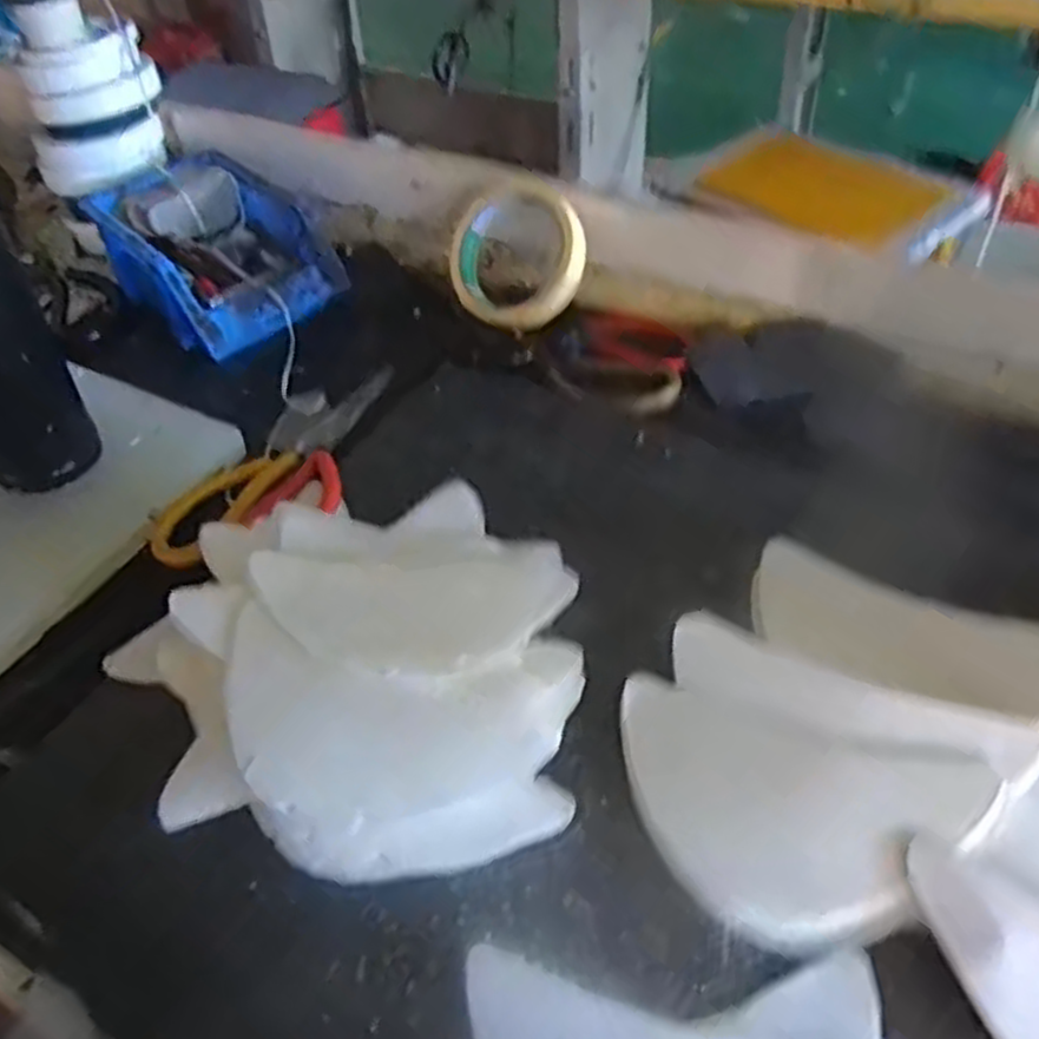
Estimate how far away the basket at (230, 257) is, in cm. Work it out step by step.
Edges: (169, 162), (266, 344)
Actual span ≈ 15.8 cm
Apparent span = √((266 - 169)² + (344 - 162)²) = 206 px
Focal length ≈ 900 px
Depth = focal length × actual span / apparent span = 900 × 15.8 / 206 = 69.0 cm
